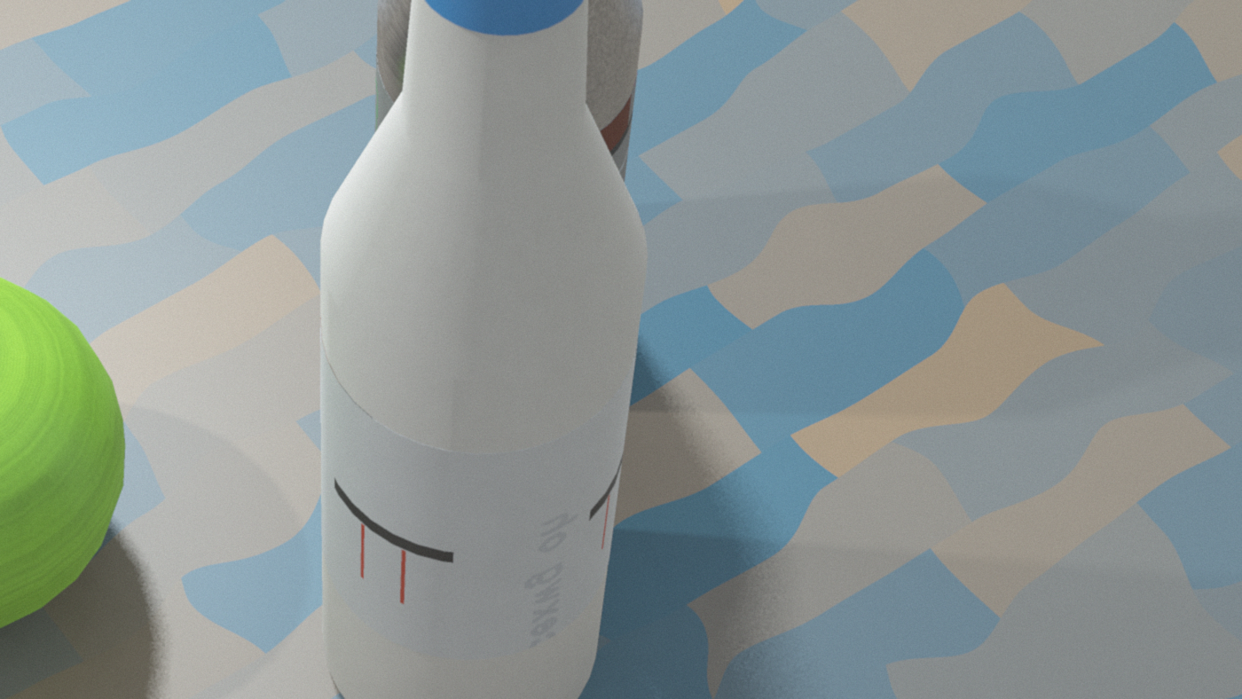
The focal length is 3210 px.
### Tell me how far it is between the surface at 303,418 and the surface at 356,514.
10.9 cm

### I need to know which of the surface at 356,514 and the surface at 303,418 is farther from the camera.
the surface at 303,418

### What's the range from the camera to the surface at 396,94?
66.4 cm

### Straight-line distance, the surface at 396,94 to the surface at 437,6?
14.7 cm

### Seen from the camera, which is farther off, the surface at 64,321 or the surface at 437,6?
the surface at 64,321

